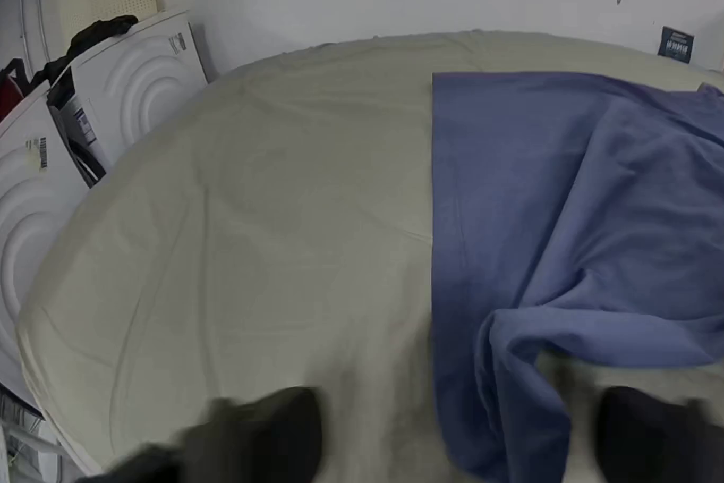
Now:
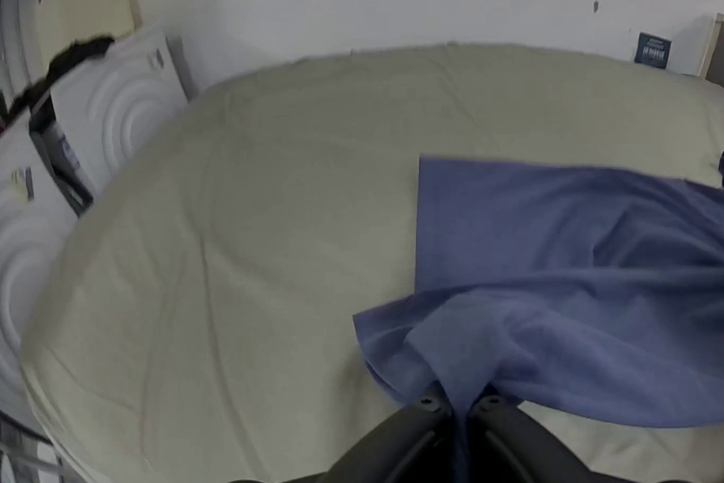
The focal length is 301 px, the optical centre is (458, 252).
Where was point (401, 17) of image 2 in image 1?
[424, 6]
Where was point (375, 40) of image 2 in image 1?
[398, 28]
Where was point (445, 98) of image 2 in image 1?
[469, 60]
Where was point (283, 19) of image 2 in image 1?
[307, 7]
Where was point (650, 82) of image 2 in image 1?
[674, 71]
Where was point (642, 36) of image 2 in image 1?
[665, 30]
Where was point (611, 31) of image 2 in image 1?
[634, 25]
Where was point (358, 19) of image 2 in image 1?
[381, 8]
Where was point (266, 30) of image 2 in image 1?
[289, 18]
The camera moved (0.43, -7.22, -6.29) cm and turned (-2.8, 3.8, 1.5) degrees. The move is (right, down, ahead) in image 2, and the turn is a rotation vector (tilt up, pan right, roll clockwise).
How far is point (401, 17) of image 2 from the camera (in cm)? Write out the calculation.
Same point in image 1: (424, 6)
Lens distortion: too large to triangulate
Estimated depth ≈ 81.2 cm
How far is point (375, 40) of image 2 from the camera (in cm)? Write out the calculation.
Same point in image 1: (398, 28)
Lens distortion: too large to triangulate
Estimated depth ≈ 85.9 cm
